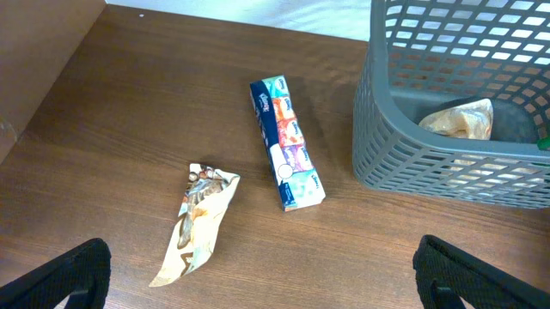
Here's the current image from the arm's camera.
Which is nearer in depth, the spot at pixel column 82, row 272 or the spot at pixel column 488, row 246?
The spot at pixel column 82, row 272.
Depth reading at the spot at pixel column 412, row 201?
52.7 centimeters.
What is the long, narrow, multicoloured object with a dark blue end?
It looks like a narrow printed package.
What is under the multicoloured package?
A brown wooden surface
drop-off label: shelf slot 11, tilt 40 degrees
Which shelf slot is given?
Slot 11
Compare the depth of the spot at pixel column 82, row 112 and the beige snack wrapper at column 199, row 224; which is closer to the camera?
The beige snack wrapper at column 199, row 224.
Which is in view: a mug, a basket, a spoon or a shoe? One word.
Basket
